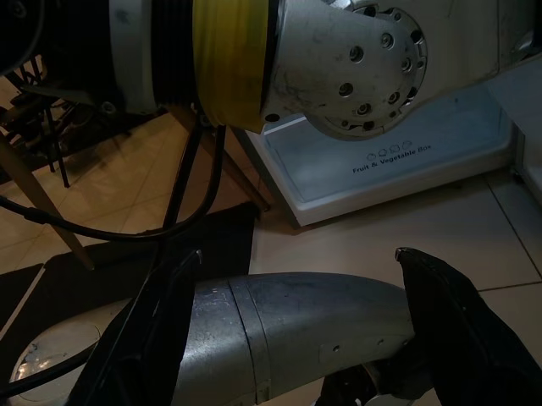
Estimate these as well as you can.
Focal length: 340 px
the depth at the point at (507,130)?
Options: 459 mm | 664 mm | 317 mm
664 mm
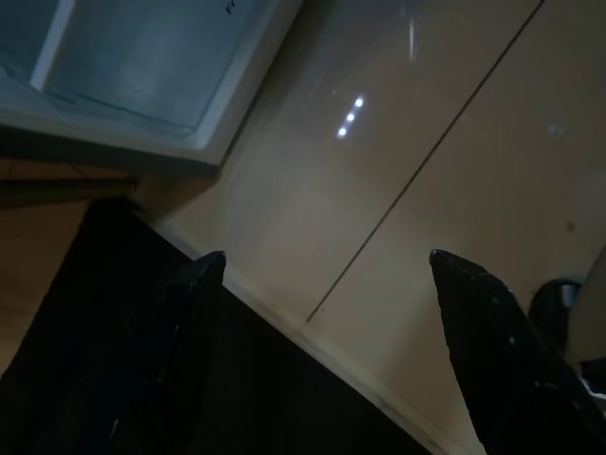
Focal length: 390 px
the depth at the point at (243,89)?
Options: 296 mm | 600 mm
600 mm
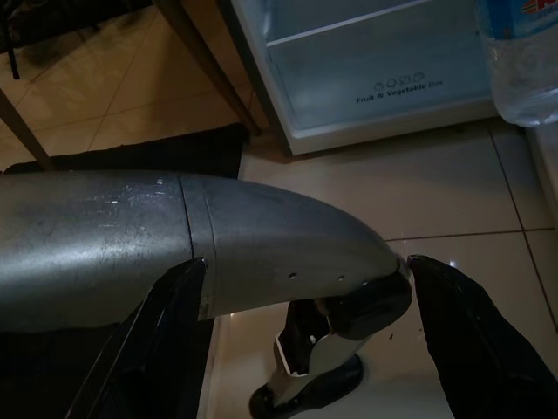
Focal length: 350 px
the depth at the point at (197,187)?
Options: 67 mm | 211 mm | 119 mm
211 mm
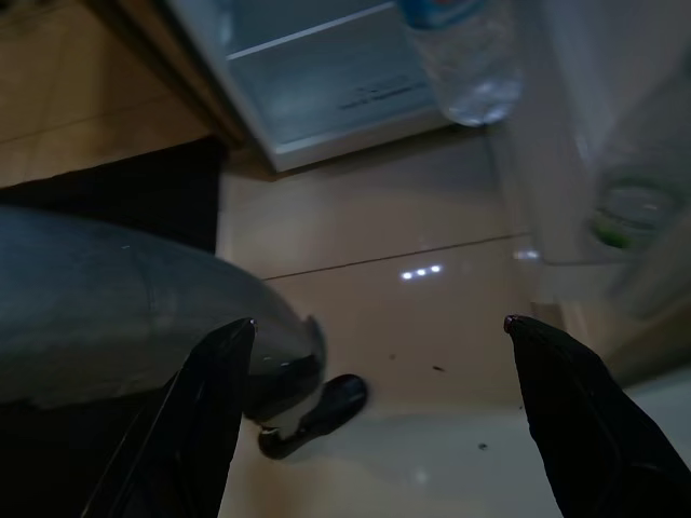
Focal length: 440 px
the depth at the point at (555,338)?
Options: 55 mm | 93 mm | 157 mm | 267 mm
93 mm
